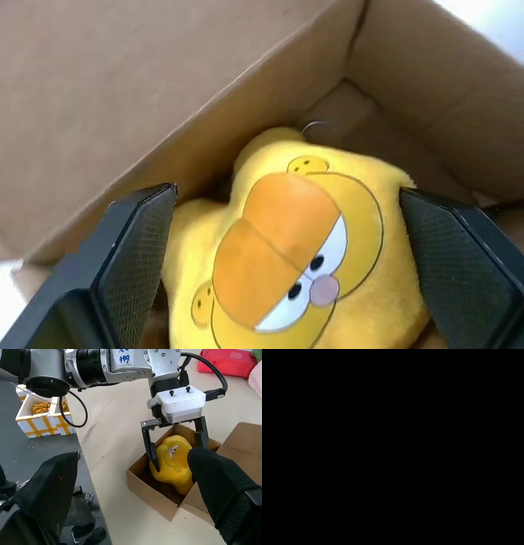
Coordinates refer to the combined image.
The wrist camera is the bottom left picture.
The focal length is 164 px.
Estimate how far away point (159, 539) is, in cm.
23.5
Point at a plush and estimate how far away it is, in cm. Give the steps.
Location: (174, 457)
Edges: (165, 482), (189, 443)
Apparent size = √((189 - 165)² + (482 - 443)²) = 46 px
Real size ≈ 7.7 cm
Depth = focal length × real size / apparent size = 164 × 7.7 / 46 = 27.5 cm
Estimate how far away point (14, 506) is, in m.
0.053
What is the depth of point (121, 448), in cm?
35.8
